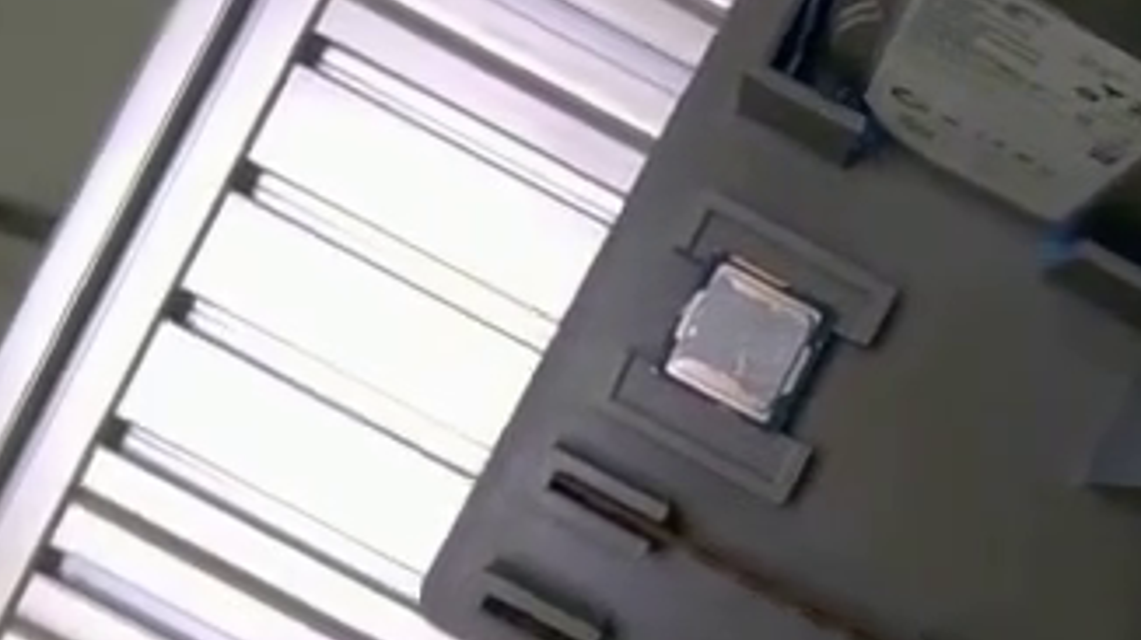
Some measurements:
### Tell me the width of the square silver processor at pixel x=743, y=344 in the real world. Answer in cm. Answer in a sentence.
The true width of the square silver processor at pixel x=743, y=344 is 3.5 cm.

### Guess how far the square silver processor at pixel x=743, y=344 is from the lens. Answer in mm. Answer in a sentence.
The square silver processor at pixel x=743, y=344 is at a depth of 357 mm.

